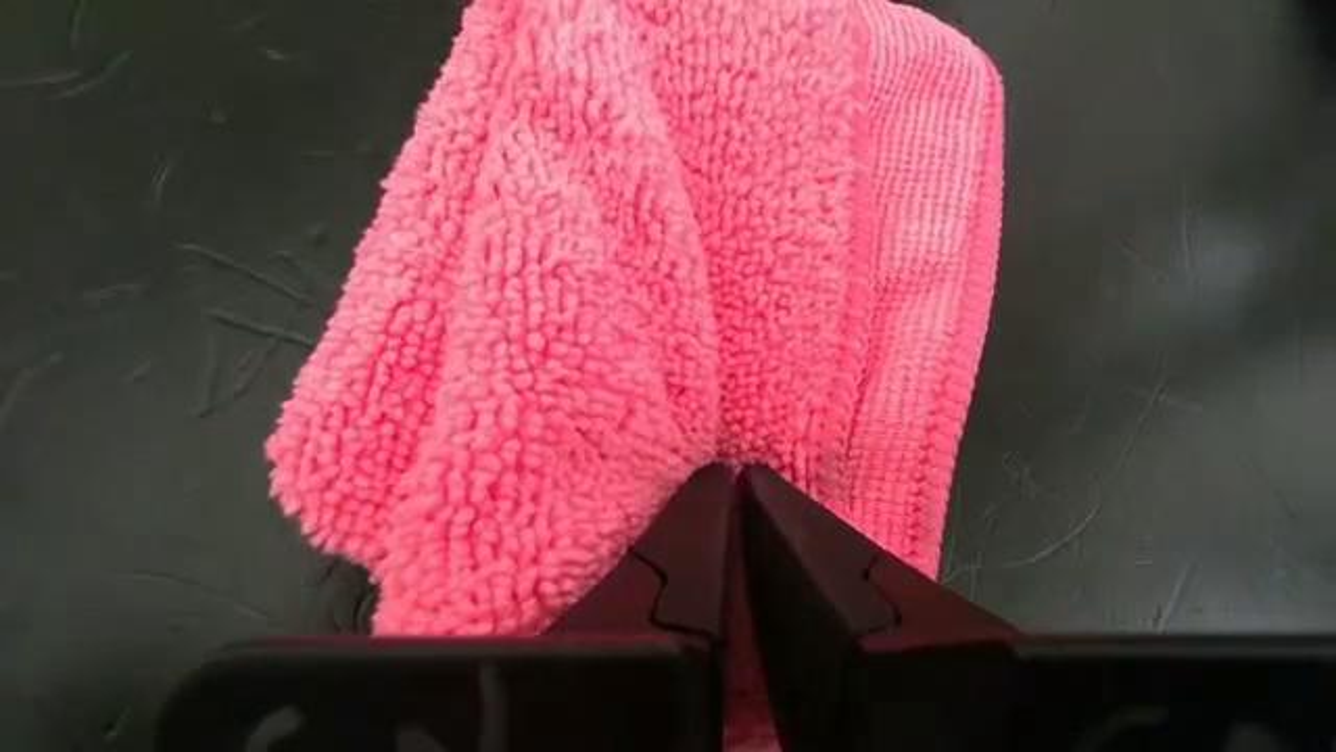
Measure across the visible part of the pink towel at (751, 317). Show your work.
Real size ≈ 11.1 cm
Endpoints: (332, 317), (986, 317)
Size in pixels = 986 - 332 = 654 px
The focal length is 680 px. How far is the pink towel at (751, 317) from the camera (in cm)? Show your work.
Distance = focal length · real size / size in pixels = 680 · 11.1 / 654 = 11.5 cm
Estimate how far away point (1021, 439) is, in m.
0.13
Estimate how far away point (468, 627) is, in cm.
9.0
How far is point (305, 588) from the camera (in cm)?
9.3
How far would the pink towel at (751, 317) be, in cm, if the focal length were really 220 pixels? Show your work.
Distance = focal length · real size / size in pixels = 220 · 11.1 / 654 = 3.7 cm
